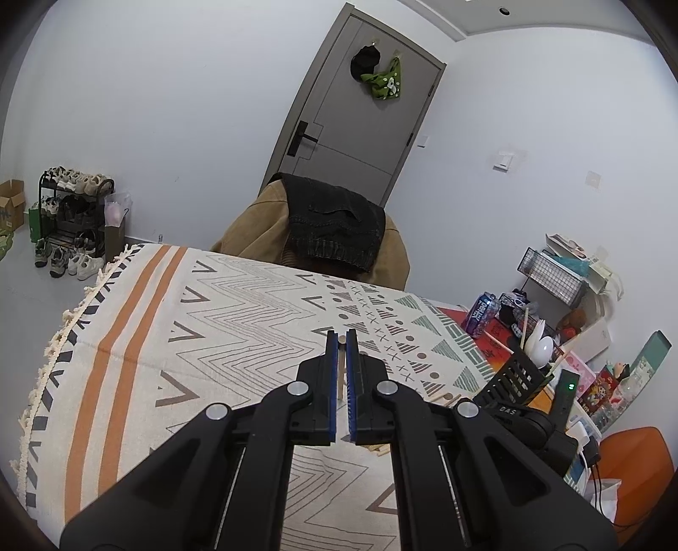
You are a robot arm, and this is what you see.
<question>Give me the range from the camera to the surface at [251, 357]. I need it in centimeters. Answer in a sentence.</question>
<answer>I'd estimate 28.3 centimeters.</answer>
<question>closer one? the surface at [339, 282] / the surface at [358, 213]
Answer in a sentence.</question>
<answer>The surface at [339, 282] is in front.</answer>
<question>Which of the surface at [246, 181] and the surface at [127, 338] is at the greater distance from the camera? Answer in a sentence.</question>
<answer>The surface at [246, 181] lies farther out.</answer>
<question>Give me the depth of the surface at [547, 206]. I need it in centimeters. Tell me briefly.</question>
<answer>79.3 centimeters, roughly.</answer>
<question>Compute the depth of the surface at [485, 315] in camera coordinates. I need it in centimeters. Tell me briefly.</question>
<answer>About 56.5 centimeters.</answer>
<question>How far is it from the surface at [246, 181] over to the surface at [358, 213]? I need it in centimeters. Tell me briefly.</question>
<answer>111.8 centimeters</answer>
